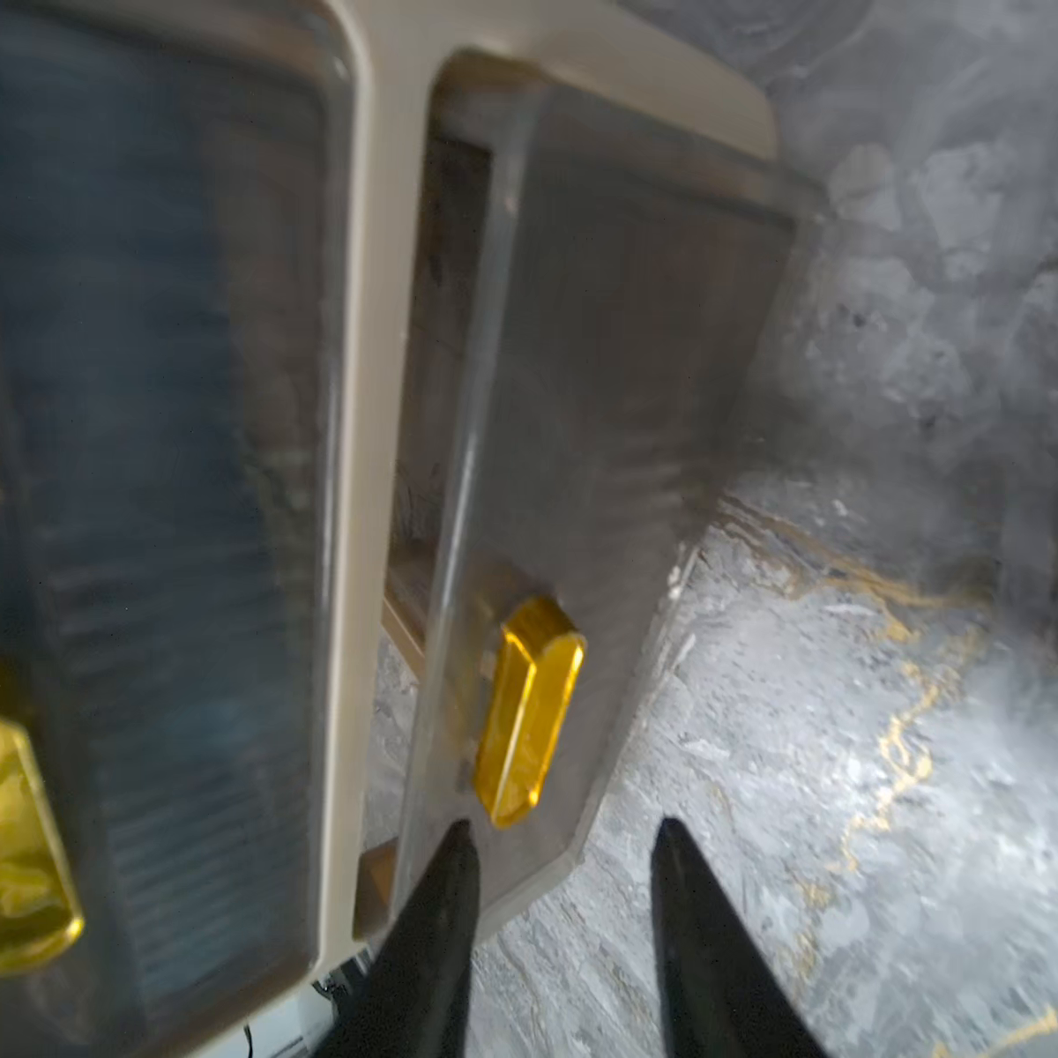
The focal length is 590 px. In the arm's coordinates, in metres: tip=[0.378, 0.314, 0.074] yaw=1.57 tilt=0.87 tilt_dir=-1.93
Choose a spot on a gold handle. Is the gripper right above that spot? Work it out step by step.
Gold handle: at (540, 659)
Where the gripper would land: (780, 714)
Offset right in the picture ≈ -0.010 m
Offset up in the picture ≈ 0.028 m
Picture right, in the arm's axes = (cos(yaw), sin(yaw)) = (cos(1.57), sin(1.57)) = (0.001, 1.000)
Picture up, in the arm's axes = (-sin(yaw), cos(yaw)) = (-1.000, 0.001)
Move = offset right × picture right + offset up × picture up = -0.010 × (0.001, 1.000) + 0.028 × (-1.000, 0.001) = (-0.028, -0.010) m
Target = tip + move = (0.378, 0.314) + (-0.028, -0.010) = (0.350, 0.304) m
Length of the move = √((-0.028)² + (-0.010)²) = 0.030 m
Lined up (within 0.02 m)? 0.030 ≥ 0.02, so no
